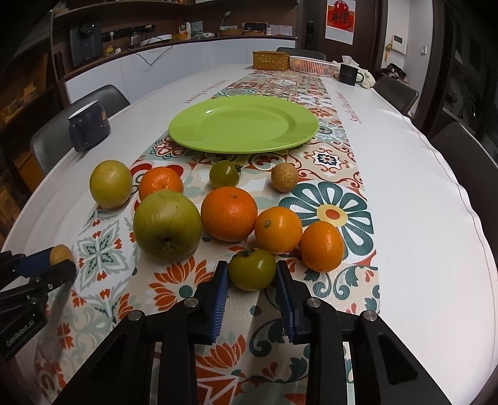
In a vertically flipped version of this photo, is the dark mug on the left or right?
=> right
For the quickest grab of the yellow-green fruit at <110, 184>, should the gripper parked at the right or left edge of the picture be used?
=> left
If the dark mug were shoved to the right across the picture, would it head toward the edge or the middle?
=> the edge
